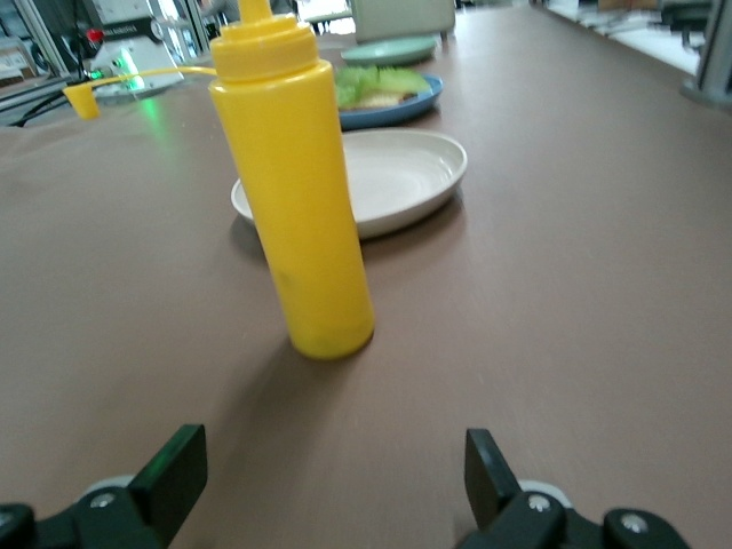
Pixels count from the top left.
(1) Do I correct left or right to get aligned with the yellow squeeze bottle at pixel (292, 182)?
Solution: My answer: left.
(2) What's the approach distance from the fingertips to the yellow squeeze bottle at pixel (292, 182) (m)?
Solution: About 0.019m, forward only.
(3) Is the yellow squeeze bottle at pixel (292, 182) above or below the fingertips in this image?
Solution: In the image, the yellow squeeze bottle at pixel (292, 182) is above the fingertips.
